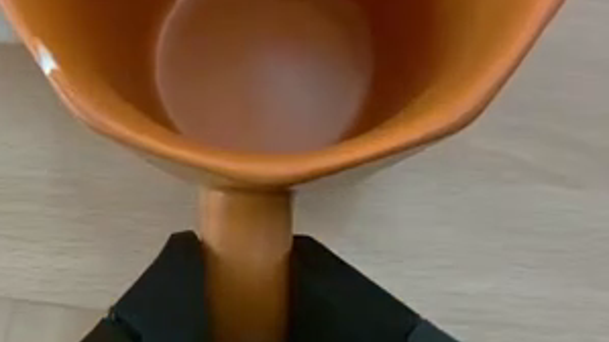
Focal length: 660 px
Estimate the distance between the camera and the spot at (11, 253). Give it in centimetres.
19.3

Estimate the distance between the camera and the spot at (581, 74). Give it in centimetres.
21.1

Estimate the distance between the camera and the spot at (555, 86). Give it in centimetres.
20.9

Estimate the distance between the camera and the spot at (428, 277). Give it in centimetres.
19.3

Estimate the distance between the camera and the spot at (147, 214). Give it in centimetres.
20.2

